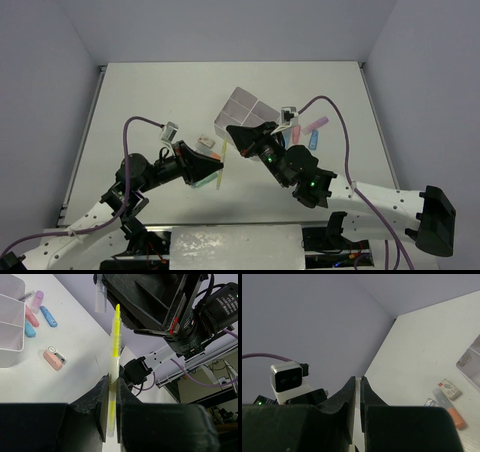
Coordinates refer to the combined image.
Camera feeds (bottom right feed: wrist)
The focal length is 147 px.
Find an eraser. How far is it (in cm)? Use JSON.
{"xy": [449, 388], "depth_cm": 38.3}
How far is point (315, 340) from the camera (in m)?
0.68
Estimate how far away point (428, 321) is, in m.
0.63
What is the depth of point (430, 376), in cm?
46.3
